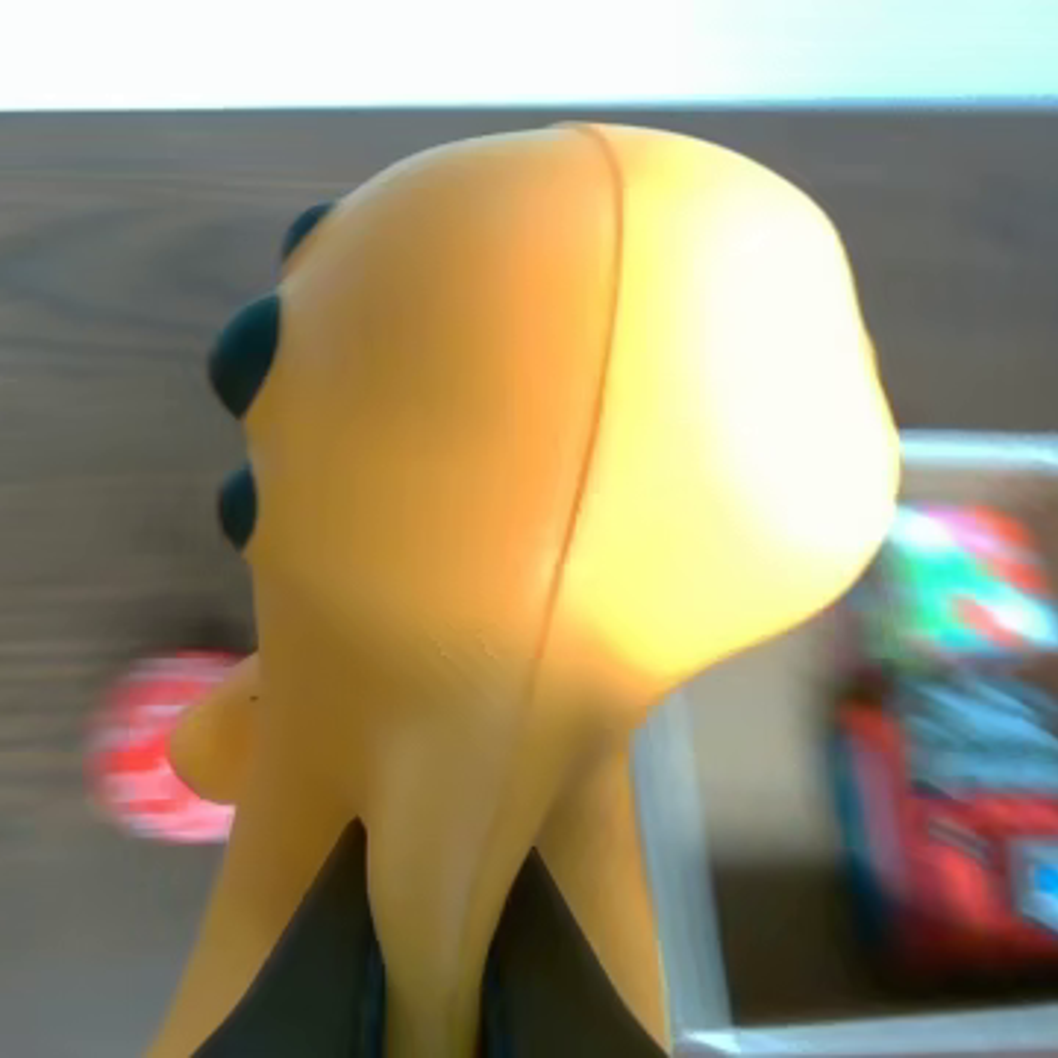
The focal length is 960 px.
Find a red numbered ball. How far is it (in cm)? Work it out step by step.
Position in the image: (139, 794)
Opposite edges: (156, 838), (165, 656)
Apparent size = sqrt((165 - 156)^2 + (838 - 656)^2) = 182 px
Actual size: about 6.0 cm
Distance = focal length * actual size / apparent size = 960 * 6.0 / 182 = 31.6 cm
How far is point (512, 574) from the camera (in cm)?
7.8
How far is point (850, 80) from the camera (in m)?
0.552
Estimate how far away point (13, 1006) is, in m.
0.316
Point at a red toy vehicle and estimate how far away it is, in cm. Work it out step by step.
Position in the image: (994, 886)
Opposite edges: (961, 674), (1020, 971)
Apparent size = sqrt((1020 - 961)^2 + (971 - 674)^2) = 303 px
Actual size: about 10.0 cm
Distance = focal length * actual size / apparent size = 960 * 10.0 / 303 = 31.7 cm
